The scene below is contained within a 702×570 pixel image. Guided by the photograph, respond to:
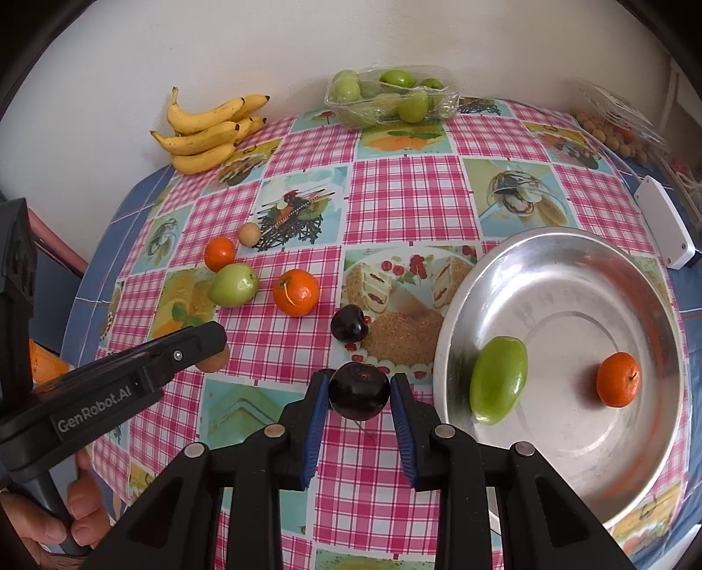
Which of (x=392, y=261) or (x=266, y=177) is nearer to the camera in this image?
(x=392, y=261)

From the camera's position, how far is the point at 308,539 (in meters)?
0.144

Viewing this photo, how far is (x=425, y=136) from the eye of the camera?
0.283m

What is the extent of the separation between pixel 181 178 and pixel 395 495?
60.8 centimetres

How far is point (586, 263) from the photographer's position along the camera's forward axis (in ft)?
0.541

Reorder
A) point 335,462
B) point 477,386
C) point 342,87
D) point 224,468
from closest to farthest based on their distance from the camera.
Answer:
1. point 224,468
2. point 477,386
3. point 335,462
4. point 342,87

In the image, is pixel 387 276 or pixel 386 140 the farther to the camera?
pixel 386 140

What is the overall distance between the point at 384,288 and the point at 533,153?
266 mm

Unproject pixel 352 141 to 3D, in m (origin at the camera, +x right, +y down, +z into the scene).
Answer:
(-0.004, -0.220, 0.306)

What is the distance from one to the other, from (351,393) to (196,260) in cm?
27.5

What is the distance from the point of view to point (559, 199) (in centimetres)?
20.9

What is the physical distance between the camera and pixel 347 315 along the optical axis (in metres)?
0.190

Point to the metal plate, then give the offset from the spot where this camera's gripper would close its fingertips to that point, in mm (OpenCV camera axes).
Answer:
(566,280), offset (176, -60, 47)

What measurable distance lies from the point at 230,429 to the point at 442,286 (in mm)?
211

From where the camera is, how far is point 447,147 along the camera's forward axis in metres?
0.265

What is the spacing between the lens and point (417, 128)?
0.970ft

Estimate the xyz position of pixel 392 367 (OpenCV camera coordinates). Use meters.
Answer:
(0.026, 0.042, 0.188)

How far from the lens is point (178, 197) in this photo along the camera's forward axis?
374mm
